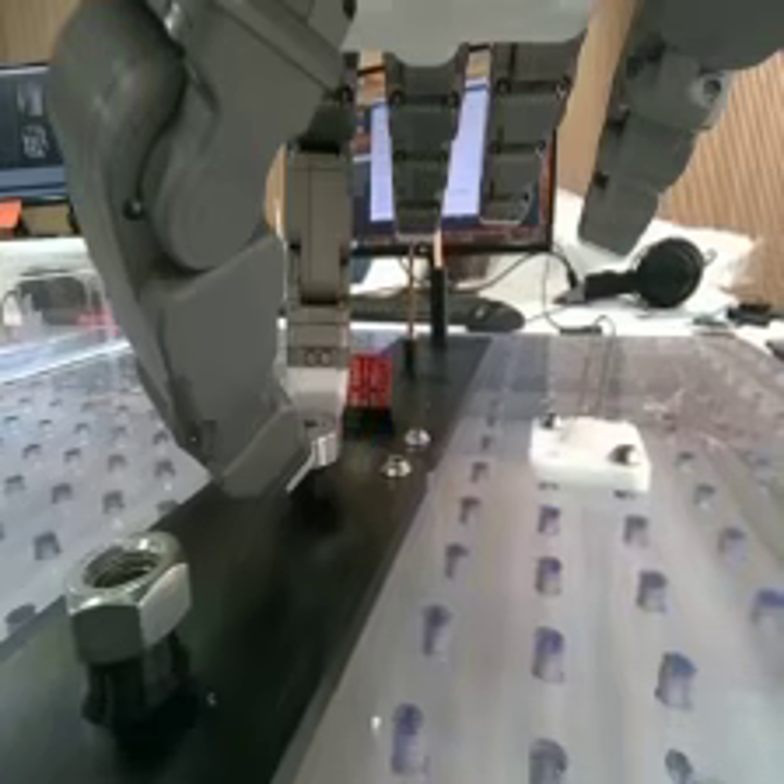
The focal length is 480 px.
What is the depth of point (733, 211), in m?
2.067
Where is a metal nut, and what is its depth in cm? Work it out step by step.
Pixel: (127, 593)
Opposite edges: (117, 543), (142, 653)
Size in the image = sqrt((142 - 117)^2 + (653 - 543)^2) = 113 px
True size: about 2.0 cm
Distance from the camera = focal length * true size / size in the image = 480 * 2.0 / 113 = 8.5 cm
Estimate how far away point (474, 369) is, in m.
0.272
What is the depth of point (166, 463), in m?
0.191
